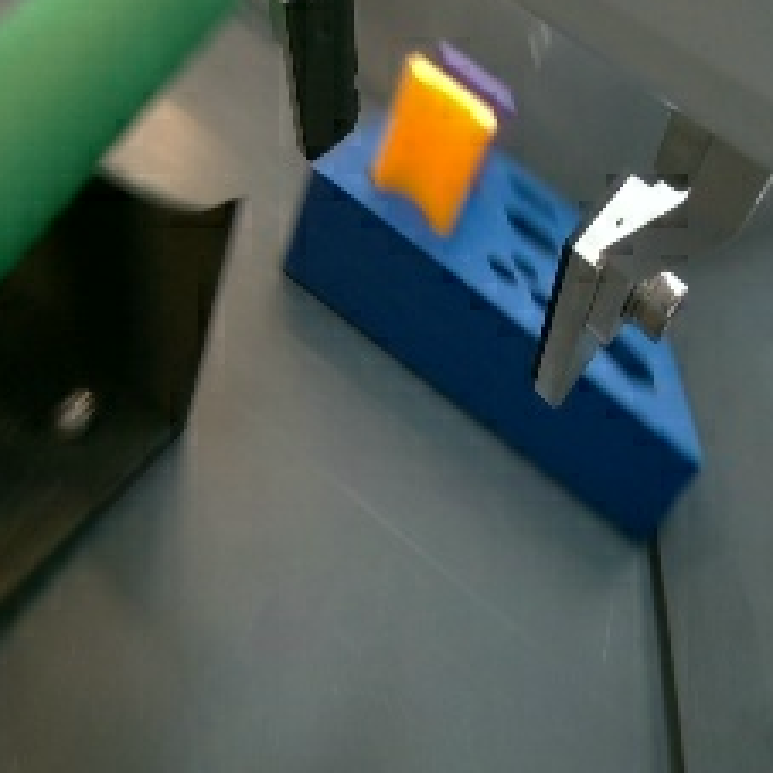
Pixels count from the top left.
> How broad is the yellow notched block? In centimetres, please. Roughly is fine. Write numbers in words.
five centimetres
> What depth does the camera see the yellow notched block at? In centimetres, please. Roughly is fine. Write numbers in words.
twenty-eight centimetres
